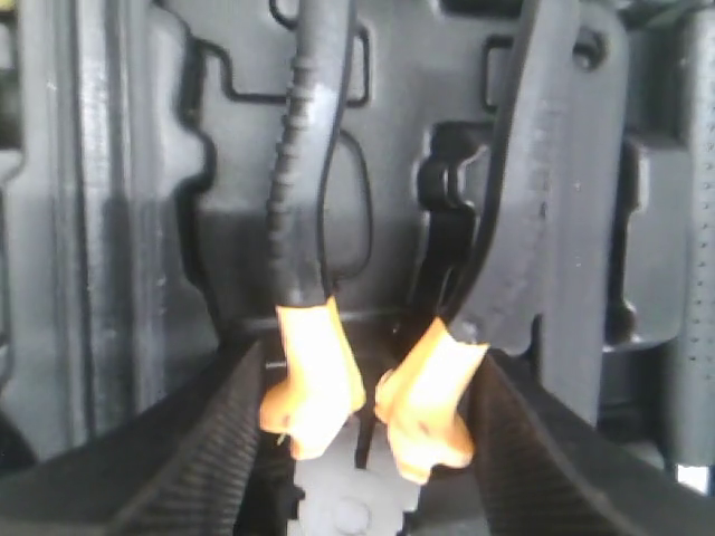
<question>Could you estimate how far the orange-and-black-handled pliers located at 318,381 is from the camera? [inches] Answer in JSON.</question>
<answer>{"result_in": 4.2}</answer>
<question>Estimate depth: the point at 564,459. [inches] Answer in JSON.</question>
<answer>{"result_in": 2.9}</answer>
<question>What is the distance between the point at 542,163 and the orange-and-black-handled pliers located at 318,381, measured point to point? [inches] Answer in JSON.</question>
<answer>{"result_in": 2.3}</answer>
